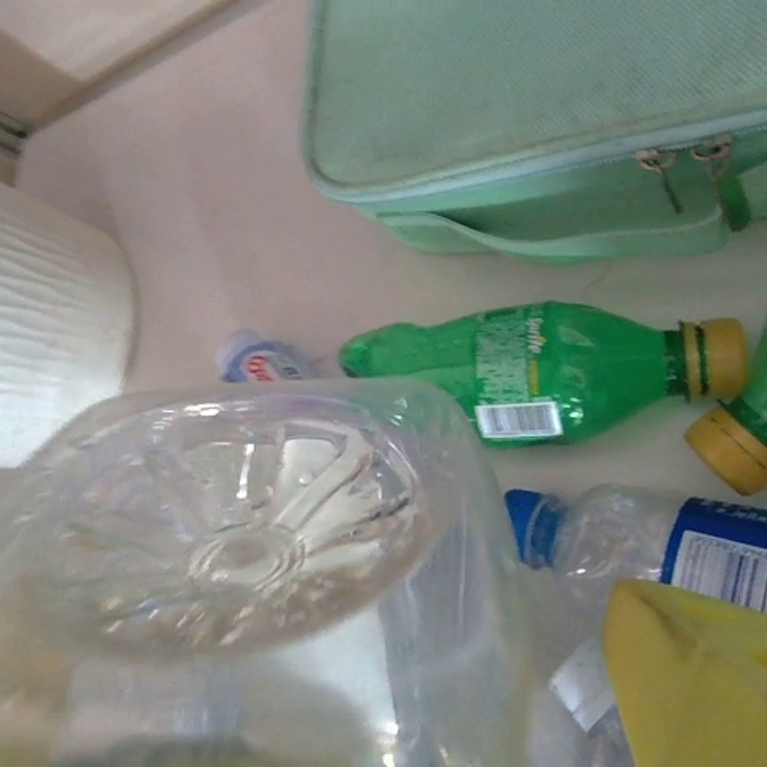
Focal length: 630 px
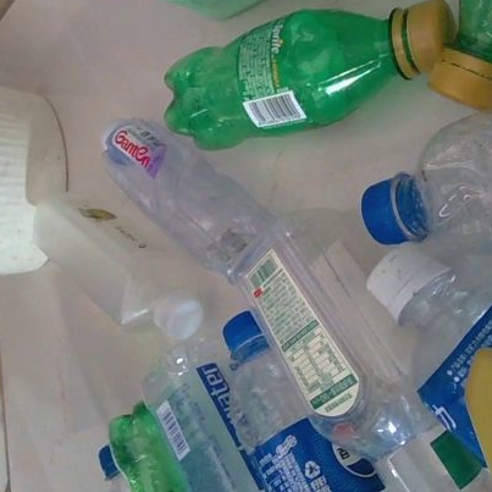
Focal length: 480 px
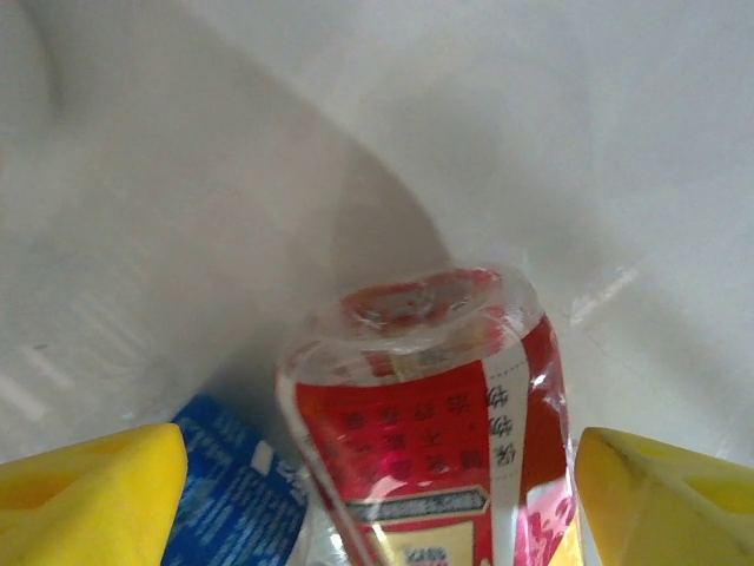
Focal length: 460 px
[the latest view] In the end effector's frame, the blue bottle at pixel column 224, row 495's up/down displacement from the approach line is 3.1 cm down.
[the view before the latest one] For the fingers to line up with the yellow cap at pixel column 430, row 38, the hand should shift 8.2 cm to the right.
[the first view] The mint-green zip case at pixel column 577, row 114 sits 21.4 cm from the camera.
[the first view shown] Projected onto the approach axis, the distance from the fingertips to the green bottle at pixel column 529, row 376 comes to 14.8 cm.
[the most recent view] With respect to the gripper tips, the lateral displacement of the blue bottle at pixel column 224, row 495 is 4.1 cm to the left.
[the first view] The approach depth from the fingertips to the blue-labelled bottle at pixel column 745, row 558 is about 8.1 cm.
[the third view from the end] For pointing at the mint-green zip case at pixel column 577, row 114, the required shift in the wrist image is up.
